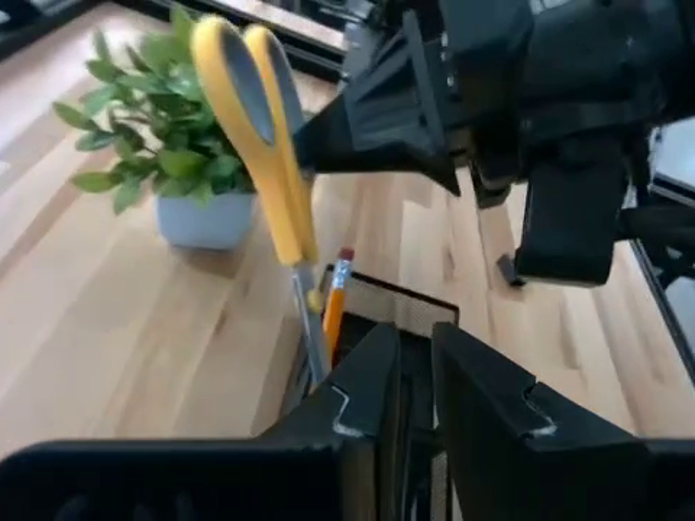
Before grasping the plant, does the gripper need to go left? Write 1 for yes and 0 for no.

1

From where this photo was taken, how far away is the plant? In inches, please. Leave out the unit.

10.6

